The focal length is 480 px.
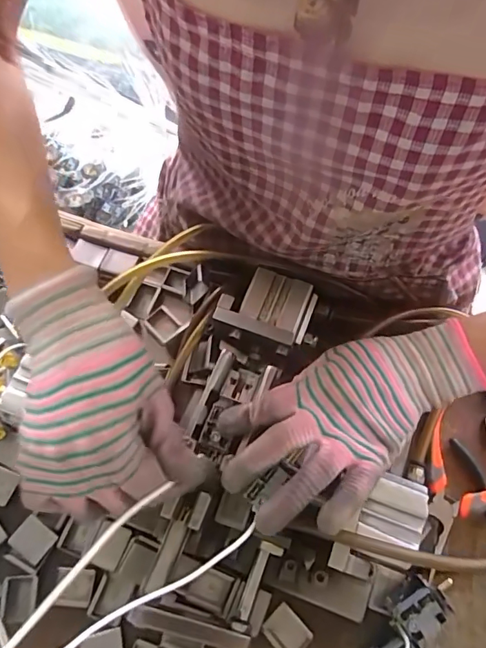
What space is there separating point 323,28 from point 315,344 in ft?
0.834

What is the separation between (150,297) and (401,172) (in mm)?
283

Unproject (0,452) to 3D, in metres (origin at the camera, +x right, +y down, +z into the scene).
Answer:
(-0.204, 0.110, 0.432)

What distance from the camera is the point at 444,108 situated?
8.69 inches

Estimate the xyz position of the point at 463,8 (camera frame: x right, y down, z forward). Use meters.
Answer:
(0.091, -0.130, 0.189)

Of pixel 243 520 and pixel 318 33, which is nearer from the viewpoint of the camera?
pixel 318 33

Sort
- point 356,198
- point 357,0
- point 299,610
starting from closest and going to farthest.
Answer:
1. point 357,0
2. point 356,198
3. point 299,610

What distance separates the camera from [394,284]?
418 millimetres

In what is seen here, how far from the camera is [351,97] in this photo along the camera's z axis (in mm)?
234

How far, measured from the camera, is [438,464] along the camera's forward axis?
402 millimetres

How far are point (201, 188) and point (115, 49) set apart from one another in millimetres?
1636

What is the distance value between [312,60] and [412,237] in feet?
0.498

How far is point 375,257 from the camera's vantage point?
35.3cm

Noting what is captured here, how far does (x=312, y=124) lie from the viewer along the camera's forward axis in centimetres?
25.7

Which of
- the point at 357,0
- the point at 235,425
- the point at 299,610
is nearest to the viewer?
the point at 357,0

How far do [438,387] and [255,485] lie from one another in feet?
0.476

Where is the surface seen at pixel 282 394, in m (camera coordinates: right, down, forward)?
(0.028, 0.048, 0.332)

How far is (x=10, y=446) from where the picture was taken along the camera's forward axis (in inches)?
17.10

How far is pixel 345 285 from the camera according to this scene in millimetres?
426

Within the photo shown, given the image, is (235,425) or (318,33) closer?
(318,33)

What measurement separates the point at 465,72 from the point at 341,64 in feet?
0.185

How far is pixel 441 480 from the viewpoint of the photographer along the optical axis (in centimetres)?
39.4

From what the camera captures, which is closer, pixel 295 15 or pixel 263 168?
pixel 295 15
